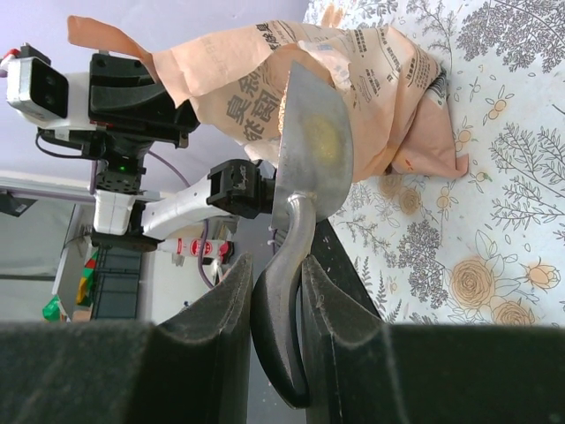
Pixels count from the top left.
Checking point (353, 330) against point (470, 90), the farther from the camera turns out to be point (470, 90).
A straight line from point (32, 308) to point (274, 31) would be 126.5 inches long.
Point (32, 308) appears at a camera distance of 105.4 inches.
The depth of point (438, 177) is 12.9 inches.
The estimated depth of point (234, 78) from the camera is 10.2 inches.
